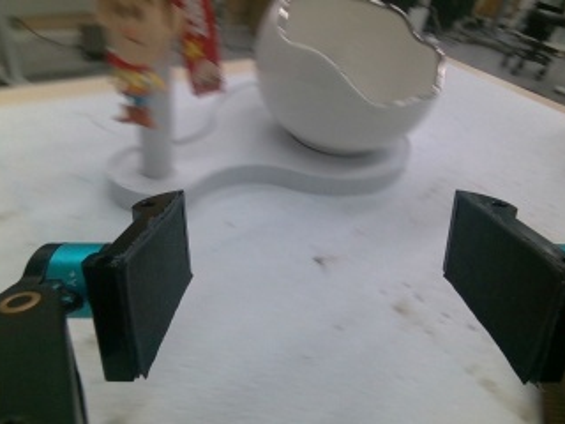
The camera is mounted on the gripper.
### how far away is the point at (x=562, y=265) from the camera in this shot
roughly 6.9 centimetres

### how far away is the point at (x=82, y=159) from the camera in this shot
roughly 25.6 centimetres

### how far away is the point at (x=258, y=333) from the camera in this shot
roughly 17.9 centimetres

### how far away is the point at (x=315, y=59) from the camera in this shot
roughly 22.5 centimetres

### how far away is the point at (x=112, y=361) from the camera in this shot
roughly 7.5 centimetres

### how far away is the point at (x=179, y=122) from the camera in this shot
roughly 29.1 centimetres

